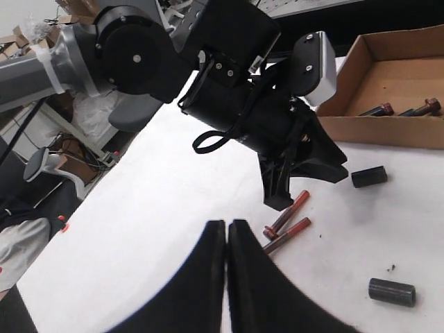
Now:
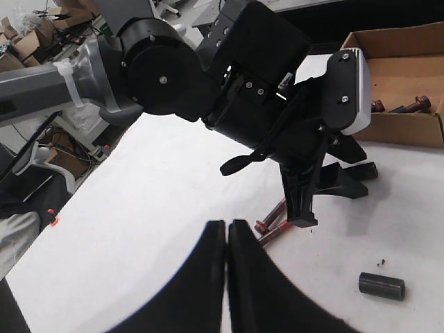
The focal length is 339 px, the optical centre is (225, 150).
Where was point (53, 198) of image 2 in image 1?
[63, 204]
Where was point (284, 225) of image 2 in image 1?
[293, 229]
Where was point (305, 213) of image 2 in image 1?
moved
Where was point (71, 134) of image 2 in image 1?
[81, 140]
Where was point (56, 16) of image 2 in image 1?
[66, 25]
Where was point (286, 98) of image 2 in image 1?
moved
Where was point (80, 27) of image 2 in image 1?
hidden
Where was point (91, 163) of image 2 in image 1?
[100, 169]
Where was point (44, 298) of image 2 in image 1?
[54, 304]
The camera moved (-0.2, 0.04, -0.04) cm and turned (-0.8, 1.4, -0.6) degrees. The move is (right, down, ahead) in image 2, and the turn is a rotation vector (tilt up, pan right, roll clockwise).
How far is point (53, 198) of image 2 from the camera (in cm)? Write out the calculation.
Same point in image 1: (63, 204)
Lens distortion: small
With the camera's turn undone = (63, 204) rotated by (0.8, -1.4, 0.6) degrees = (53, 198)
Shift in x = 53 - 53 = 0 px, too small to triangulate
Estimated depth ≈ 145.6 cm
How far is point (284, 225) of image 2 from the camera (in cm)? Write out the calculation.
Same point in image 1: (293, 229)
Lens distortion: small
With the camera's turn undone = (293, 229) rotated by (0.8, -1.4, 0.6) degrees = (283, 224)
Shift in x = 283 - 284 = -1 px, too small to triangulate
Estimated depth ≈ 37.3 cm
